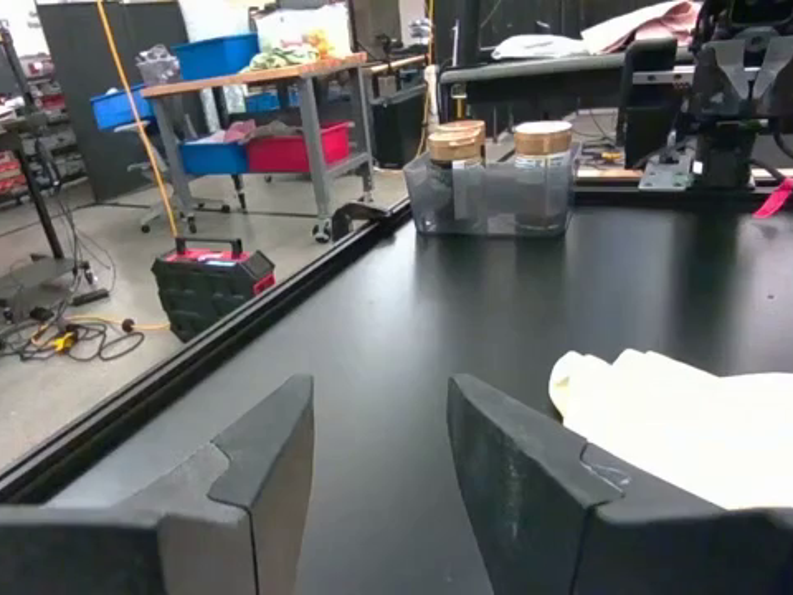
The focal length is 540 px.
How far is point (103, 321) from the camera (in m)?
2.700
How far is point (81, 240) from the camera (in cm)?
401.8
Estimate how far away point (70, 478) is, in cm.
35.3
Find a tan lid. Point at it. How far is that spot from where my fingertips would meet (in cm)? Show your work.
Where the fingertips would meet: at (383, 396), depth ≈ 11.0 cm
Tan lid: at (544, 138), depth ≈ 56.6 cm
Ahead = object depth - fingertip depth = 56.6 - 11.0 = 45.6 cm
Right of the fingertips ≈ 21.4 cm
Down from the fingertips ≈ -19.4 cm
Total distance = sqrt(ahead^2 + right^2 + down^2) = sqrt(45.6^2 + 21.4^2 + (-19.4)^2) = 54.0 cm
